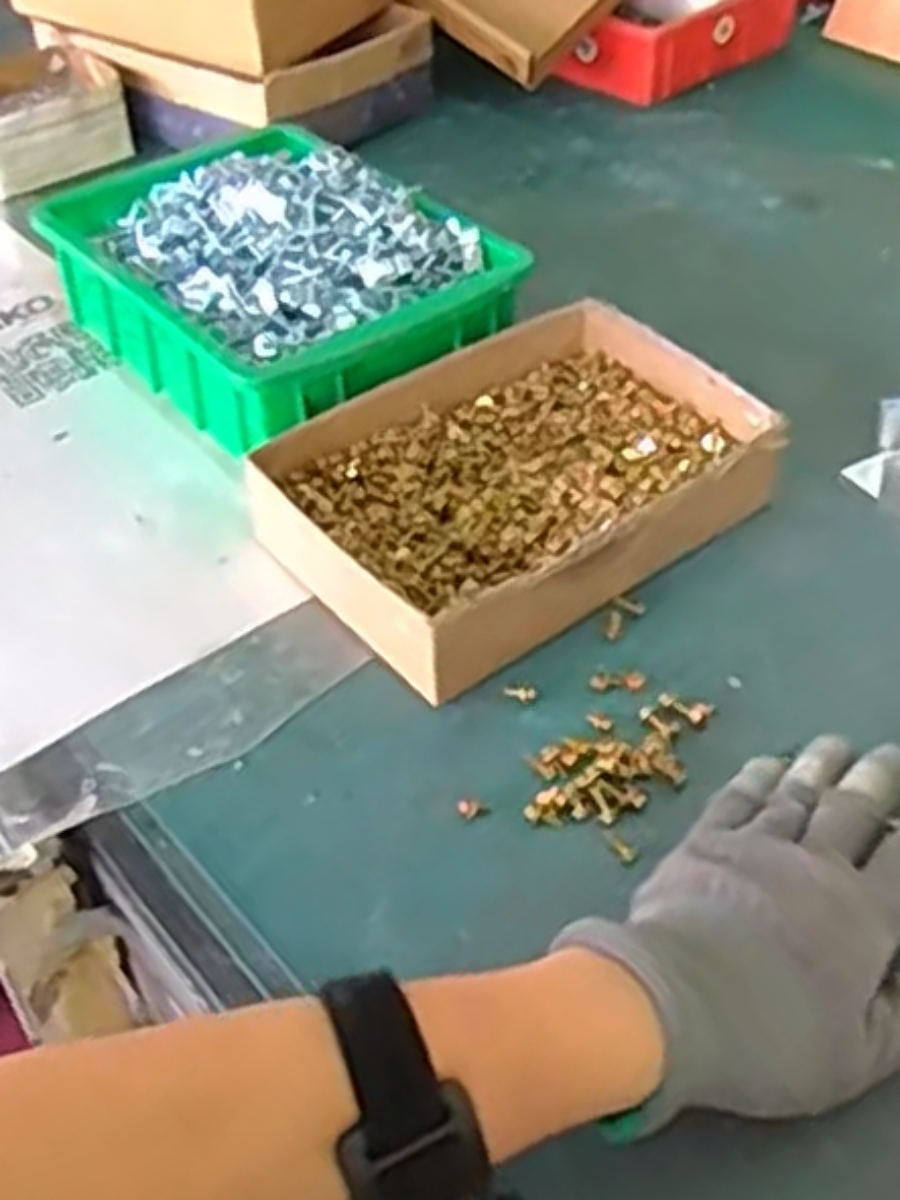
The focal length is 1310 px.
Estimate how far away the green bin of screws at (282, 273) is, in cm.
70.9
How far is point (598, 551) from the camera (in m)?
0.567
